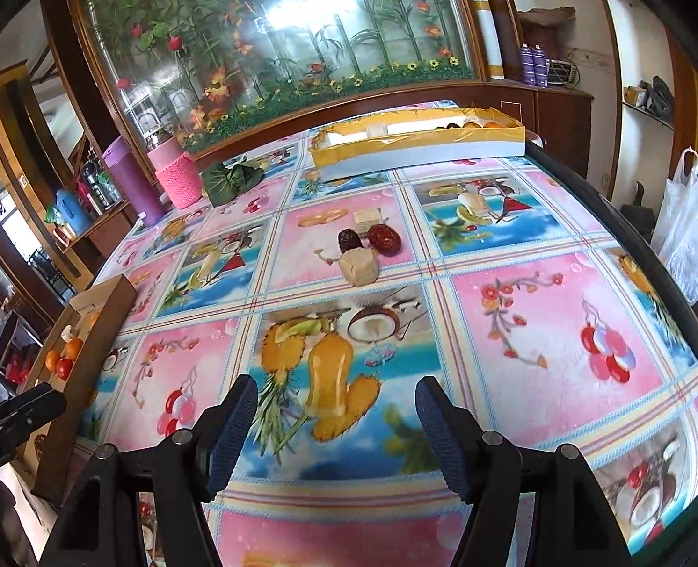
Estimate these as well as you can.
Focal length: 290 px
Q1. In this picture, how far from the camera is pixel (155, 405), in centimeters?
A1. 17.3 centimetres

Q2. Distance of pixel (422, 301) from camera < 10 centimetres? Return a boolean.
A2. false

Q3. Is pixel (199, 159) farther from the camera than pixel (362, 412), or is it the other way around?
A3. pixel (199, 159)

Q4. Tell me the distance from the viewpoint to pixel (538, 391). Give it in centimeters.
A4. 11.9 centimetres

